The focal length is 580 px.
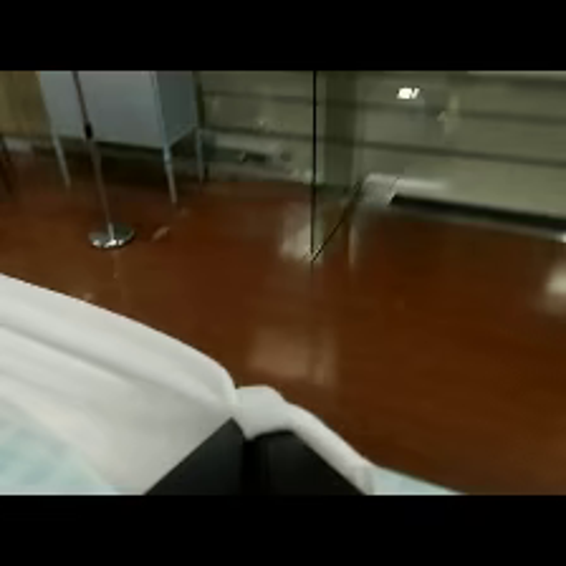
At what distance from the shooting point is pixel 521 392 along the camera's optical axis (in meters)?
0.90

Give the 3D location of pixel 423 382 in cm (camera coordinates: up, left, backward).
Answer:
(-11.0, -28.6, -93.4)

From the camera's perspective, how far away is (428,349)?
99.1 centimetres

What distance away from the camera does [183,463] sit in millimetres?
148

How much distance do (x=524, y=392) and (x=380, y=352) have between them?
0.752 feet

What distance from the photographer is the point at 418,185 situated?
1371 millimetres

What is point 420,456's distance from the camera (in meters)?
0.83

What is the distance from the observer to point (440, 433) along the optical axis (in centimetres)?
85.6

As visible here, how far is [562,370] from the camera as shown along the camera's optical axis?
0.94 meters

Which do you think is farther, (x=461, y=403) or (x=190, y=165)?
(x=190, y=165)

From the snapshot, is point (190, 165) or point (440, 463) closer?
point (440, 463)

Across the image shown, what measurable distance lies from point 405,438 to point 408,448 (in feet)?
0.06

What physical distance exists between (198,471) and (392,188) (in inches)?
53.01

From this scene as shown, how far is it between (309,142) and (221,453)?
4.387ft

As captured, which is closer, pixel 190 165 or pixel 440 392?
pixel 440 392

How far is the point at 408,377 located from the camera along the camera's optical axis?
37.25 inches

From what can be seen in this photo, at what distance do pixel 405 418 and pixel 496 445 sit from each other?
13.0 cm

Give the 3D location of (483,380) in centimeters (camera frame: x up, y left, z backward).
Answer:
(-10.5, -38.1, -92.8)

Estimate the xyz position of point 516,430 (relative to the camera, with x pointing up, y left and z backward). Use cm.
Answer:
(-17.1, -39.7, -85.1)

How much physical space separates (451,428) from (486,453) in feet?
0.20

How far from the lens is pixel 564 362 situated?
94.6 cm
